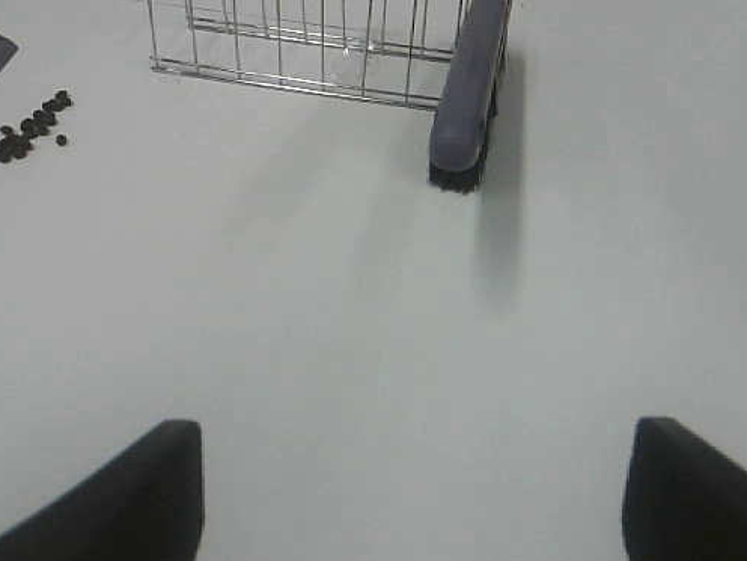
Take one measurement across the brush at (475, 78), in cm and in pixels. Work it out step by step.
Real span: about 3.7 cm
Edge pixels: (448, 72), (496, 83)
Span in pixels = sqrt((496 - 448)^2 + (83 - 72)^2) = 49 px
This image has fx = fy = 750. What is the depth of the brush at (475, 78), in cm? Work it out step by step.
Distance from the camera = focal length * real span / span in pixels = 750 * 3.7 / 49 = 56.6 cm
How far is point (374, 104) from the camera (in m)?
0.651
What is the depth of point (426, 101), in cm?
66.2
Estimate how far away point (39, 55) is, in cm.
66.0
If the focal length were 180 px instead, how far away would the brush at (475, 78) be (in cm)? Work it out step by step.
Distance from the camera = focal length * real span / span in pixels = 180 * 3.7 / 49 = 13.6 cm
